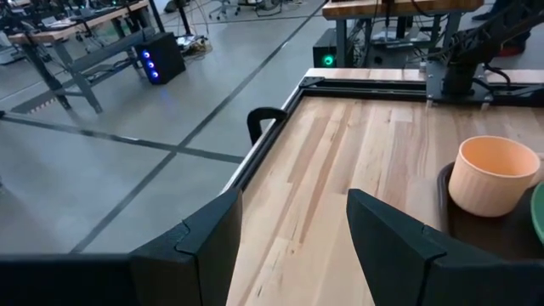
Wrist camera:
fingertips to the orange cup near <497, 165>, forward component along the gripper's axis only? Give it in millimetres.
It's 268mm.
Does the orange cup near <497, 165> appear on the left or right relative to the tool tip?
Right.
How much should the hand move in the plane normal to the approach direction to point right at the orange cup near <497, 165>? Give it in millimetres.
Move the gripper 311mm to the right and 92mm down.
